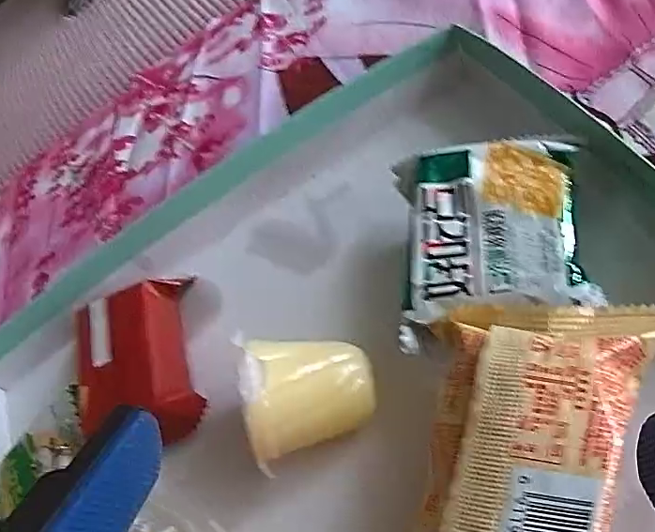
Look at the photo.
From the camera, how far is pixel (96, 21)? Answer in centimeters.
44.5 cm

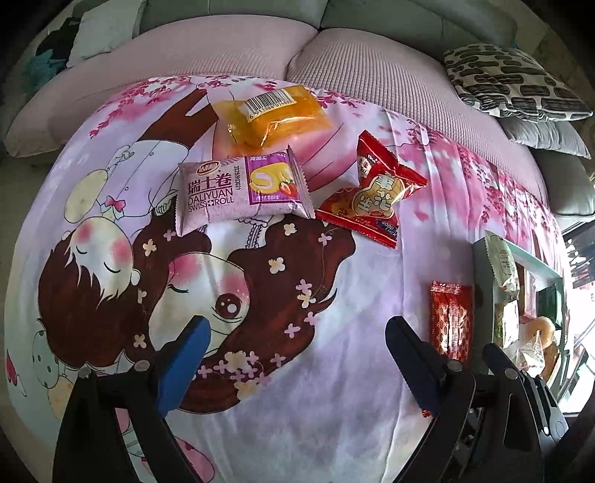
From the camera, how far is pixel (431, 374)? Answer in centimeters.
6.4 cm

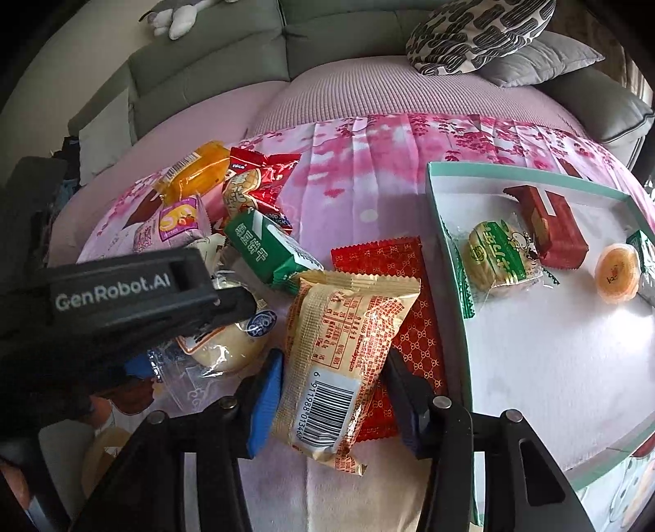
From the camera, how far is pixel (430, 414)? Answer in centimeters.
7.2 cm

